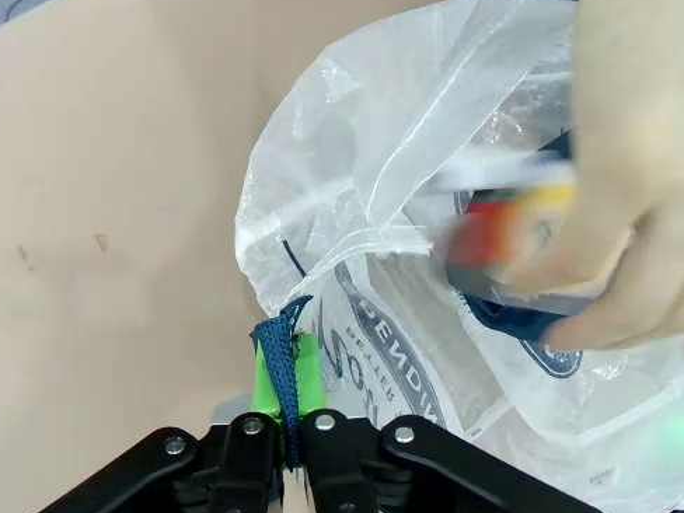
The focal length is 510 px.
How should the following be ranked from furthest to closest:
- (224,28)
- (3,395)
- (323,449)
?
(224,28) > (3,395) > (323,449)

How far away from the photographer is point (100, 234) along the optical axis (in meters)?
0.316

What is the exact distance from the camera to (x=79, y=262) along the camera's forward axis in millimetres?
312

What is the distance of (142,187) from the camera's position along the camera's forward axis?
32.5cm

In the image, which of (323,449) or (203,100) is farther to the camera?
(203,100)

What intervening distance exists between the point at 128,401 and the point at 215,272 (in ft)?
0.359

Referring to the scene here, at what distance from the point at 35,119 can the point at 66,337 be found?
15.4cm

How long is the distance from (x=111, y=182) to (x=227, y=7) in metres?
0.158

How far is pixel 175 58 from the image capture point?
33.3cm

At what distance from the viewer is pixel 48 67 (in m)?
0.305

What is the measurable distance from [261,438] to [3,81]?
0.340 m

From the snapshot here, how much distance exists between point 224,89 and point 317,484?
1.027 ft

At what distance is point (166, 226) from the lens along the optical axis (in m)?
0.330

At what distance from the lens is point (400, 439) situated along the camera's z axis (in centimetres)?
10.2

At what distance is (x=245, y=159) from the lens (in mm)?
347

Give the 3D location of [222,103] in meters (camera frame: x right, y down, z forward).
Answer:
(-0.085, -0.109, 0.343)

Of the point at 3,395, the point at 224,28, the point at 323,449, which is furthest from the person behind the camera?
the point at 224,28

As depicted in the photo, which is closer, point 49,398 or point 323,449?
point 323,449

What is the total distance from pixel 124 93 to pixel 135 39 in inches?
1.68

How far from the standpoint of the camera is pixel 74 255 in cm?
31.1

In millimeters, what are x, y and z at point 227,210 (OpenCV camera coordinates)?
(-78, -31, 342)

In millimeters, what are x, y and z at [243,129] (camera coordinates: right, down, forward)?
(-69, -89, 346)
